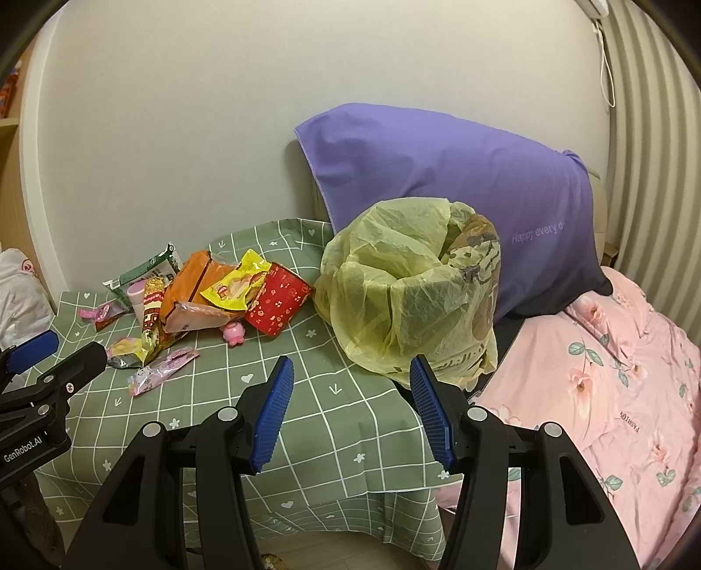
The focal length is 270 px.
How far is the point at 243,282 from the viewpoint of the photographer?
250 mm

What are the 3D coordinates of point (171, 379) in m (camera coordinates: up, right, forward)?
(-0.074, -0.155, 0.190)

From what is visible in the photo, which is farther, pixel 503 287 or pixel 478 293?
pixel 503 287

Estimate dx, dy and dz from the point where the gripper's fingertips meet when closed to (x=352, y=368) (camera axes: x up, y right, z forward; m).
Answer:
(-0.022, 0.000, 0.082)

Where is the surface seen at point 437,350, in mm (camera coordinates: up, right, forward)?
(-44, 68, 202)

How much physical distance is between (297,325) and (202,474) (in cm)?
21.1

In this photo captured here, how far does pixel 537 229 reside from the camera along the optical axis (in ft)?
2.074

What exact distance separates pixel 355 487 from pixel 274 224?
474 mm

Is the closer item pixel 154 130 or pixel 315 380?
pixel 315 380

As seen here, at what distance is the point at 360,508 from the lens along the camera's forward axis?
0.856 ft

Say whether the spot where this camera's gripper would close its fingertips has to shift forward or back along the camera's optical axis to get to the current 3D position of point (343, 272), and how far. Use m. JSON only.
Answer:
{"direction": "forward", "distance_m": 0.059}

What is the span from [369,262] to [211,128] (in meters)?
0.456

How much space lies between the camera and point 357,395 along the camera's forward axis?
19.0cm

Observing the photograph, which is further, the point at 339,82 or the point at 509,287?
the point at 509,287

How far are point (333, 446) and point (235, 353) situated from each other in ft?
0.393

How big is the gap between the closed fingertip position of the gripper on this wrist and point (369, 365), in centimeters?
7.6

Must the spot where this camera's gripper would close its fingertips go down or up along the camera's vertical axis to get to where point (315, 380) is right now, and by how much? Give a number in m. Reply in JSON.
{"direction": "down", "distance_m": 0.030}

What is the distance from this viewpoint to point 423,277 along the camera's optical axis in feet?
0.570

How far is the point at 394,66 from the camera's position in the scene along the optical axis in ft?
1.512

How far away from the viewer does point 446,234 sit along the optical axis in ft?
0.834

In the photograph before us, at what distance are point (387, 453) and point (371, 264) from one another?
140mm

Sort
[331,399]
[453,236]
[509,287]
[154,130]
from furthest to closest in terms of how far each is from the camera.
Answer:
[509,287] > [154,130] > [453,236] > [331,399]

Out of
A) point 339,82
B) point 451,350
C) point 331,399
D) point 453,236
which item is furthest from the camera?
point 339,82

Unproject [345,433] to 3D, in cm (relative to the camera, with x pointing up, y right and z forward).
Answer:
(-9.6, -0.4, 17.1)

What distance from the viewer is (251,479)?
0.141 m

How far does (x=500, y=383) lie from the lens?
439 millimetres

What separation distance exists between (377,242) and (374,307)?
0.149 ft
